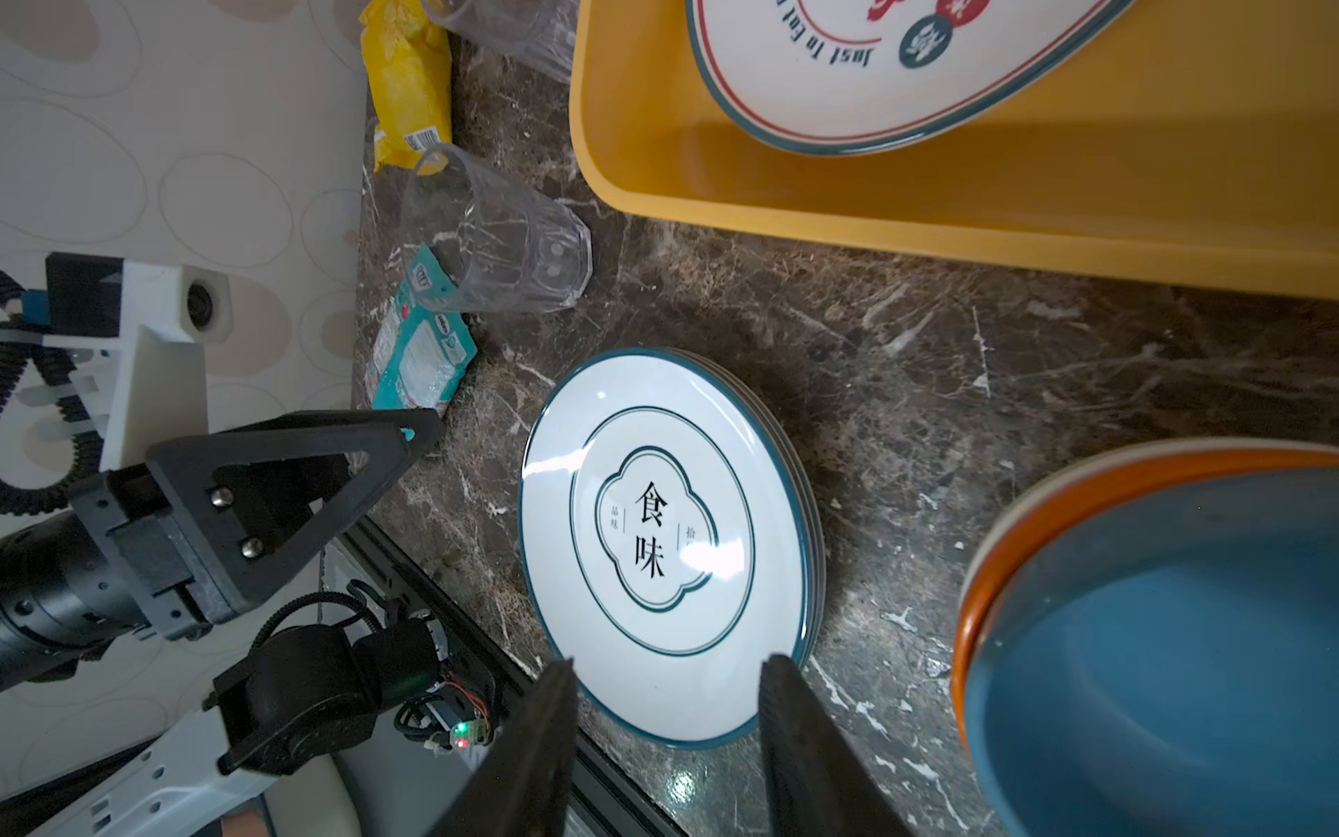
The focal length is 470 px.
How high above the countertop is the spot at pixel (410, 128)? ~2.9 centimetres
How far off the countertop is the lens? ~22.7 centimetres
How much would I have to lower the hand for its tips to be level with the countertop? ~15.4 centimetres
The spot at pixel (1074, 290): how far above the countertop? ~0.0 centimetres
